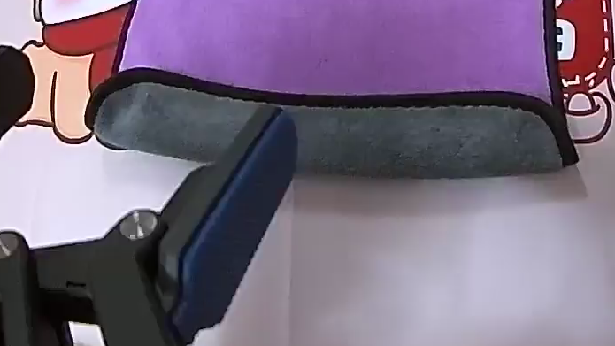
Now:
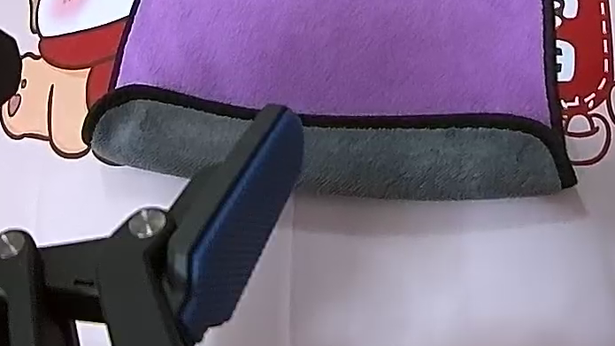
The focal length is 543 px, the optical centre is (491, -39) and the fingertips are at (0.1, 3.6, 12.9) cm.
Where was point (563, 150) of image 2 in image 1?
[563, 128]
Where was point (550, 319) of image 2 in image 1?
[551, 305]
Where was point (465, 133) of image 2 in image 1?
[464, 111]
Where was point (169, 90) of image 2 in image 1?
[171, 73]
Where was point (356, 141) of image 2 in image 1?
[354, 121]
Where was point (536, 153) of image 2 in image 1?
[536, 131]
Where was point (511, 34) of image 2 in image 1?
[509, 14]
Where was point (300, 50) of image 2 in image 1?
[298, 33]
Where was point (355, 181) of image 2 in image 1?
[352, 162]
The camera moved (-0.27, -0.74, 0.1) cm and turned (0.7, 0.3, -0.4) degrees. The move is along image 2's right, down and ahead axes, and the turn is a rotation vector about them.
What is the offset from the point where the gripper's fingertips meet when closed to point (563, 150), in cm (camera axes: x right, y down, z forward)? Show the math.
Match in image 1: (563, 128)
Lens distortion: too large to triangulate
Depth ≈ 27.7 cm
Right of the camera ≈ 3.8 cm
Down from the camera ≈ 10.2 cm
Offset = (right, down, depth) − fingertips = (3.8, 10.2, 27.7) − (0.1, 3.6, 12.9) = (3.7, 6.6, 14.8) cm
Would closing now pinch that exact spot? no
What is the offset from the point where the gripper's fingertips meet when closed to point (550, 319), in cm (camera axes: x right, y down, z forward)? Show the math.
Match in image 1: (551, 305)
Lens distortion: too large to triangulate
Depth ≈ 24.3 cm
Right of the camera ≈ 3.2 cm
Down from the camera ≈ 19.2 cm
Offset = (right, down, depth) − fingertips = (3.2, 19.2, 24.3) − (0.1, 3.6, 12.9) = (3.1, 15.6, 11.4) cm
Would closing now pinch that exact spot? no
